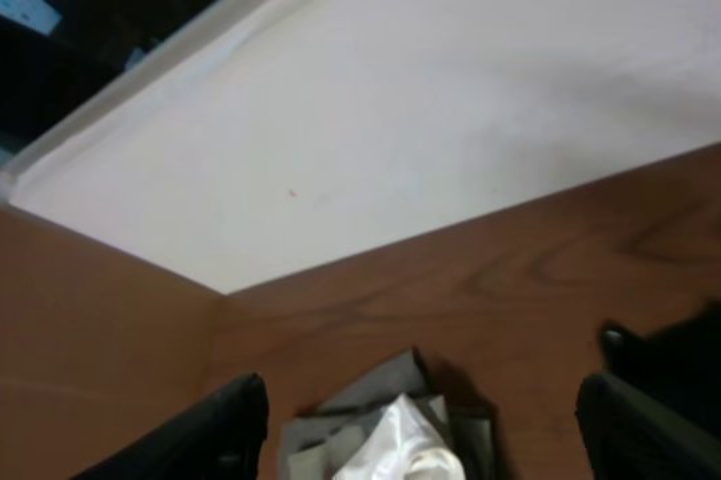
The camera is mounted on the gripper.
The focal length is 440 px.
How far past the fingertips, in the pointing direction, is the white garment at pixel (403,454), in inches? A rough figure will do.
8 inches.
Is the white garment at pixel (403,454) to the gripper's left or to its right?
Left.
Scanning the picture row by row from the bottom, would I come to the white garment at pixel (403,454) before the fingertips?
Yes.
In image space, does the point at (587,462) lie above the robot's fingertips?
No.
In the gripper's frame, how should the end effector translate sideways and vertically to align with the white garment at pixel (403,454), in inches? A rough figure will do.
1 inch left, 11 inches down.
